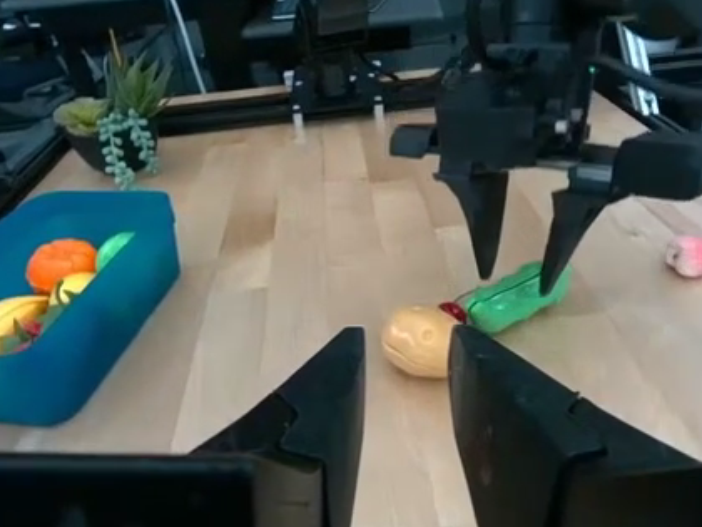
z offset the spot at (x=201, y=233) from the spot at (x=244, y=330) = 12.0 centimeters
z offset the spot at (x=326, y=335) from the spot at (x=667, y=439) = 9.2 centimeters
z offset the spot at (x=20, y=127) from the spot at (x=652, y=360) = 283.8 centimeters
the spot at (x=595, y=342) observed depth = 33.9 centimeters
